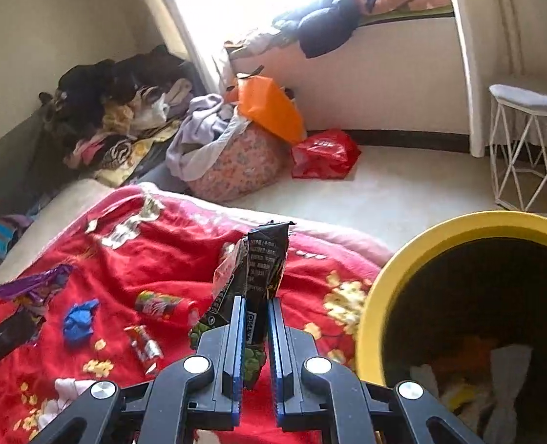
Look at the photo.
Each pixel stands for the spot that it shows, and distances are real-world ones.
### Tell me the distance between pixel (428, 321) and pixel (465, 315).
They're about 63mm apart.

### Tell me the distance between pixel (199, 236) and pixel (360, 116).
They're about 1324mm apart.

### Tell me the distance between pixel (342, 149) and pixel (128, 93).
They're about 1227mm apart.

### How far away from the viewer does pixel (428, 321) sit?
Roughly 284mm from the viewpoint.

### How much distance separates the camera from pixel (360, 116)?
Roughly 1459mm from the viewpoint.

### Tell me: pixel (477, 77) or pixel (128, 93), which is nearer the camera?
Pixel (477, 77), I think.

